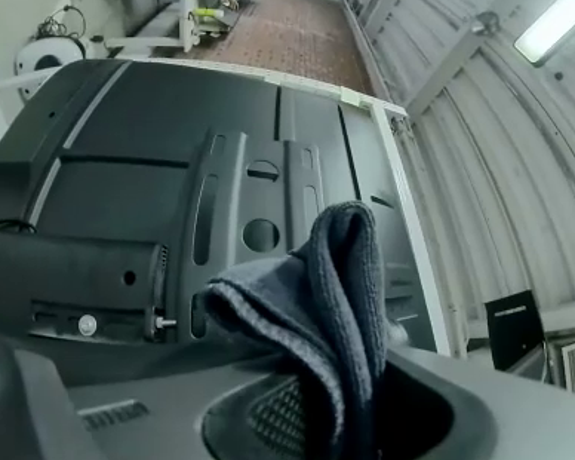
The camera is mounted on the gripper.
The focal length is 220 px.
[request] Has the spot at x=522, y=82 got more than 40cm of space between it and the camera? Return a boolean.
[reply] true
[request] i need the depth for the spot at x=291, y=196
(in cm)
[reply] 21.5cm
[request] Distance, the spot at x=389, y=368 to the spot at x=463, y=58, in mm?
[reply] 2404mm
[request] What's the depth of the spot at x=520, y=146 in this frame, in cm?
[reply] 89.8cm
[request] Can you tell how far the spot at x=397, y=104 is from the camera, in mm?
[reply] 1976mm
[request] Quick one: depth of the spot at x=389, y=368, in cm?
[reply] 7.3cm
